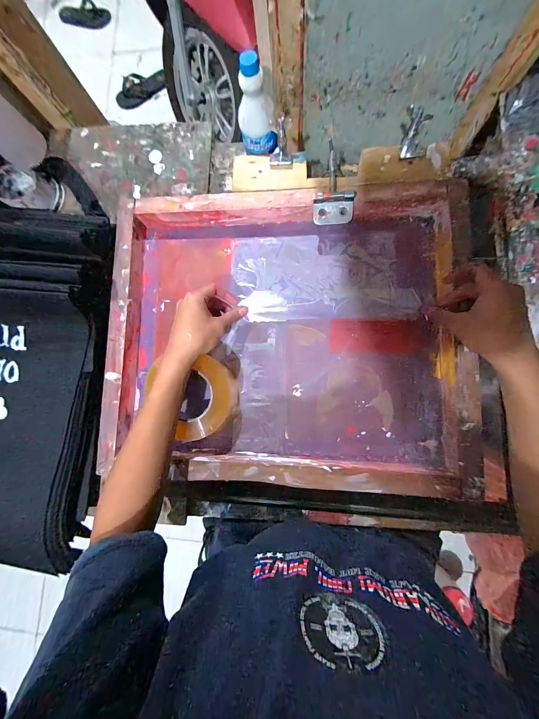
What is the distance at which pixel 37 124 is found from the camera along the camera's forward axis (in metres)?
0.500

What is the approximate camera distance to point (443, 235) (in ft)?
1.361

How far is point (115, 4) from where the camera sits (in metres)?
1.245

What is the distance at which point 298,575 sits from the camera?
259mm

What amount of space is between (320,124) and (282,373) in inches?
18.92

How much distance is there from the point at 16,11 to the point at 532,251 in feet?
2.831

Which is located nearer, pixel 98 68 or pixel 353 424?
pixel 353 424

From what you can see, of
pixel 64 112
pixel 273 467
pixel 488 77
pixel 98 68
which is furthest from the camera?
pixel 98 68

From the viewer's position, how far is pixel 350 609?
23.1cm

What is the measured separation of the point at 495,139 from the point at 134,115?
4.583 feet

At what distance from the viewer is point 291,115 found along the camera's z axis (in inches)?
19.88

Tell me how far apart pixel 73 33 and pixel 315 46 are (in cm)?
156.8

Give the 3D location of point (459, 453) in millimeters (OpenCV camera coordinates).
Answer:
(259, 128, 375)

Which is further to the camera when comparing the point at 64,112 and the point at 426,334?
the point at 64,112

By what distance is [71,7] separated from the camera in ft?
3.938

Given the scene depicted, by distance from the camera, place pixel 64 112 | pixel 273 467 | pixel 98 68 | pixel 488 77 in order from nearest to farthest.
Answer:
pixel 273 467 < pixel 488 77 < pixel 64 112 < pixel 98 68

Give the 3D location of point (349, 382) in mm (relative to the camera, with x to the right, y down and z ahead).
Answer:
(126, 37, 433)

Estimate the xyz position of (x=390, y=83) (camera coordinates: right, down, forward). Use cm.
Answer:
(19.8, -45.2, 45.1)

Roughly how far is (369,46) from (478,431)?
1.883 ft

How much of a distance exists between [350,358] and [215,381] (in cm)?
21.1

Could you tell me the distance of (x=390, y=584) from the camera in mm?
265

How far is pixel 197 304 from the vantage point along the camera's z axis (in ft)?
1.254

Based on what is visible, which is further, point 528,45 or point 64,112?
point 64,112
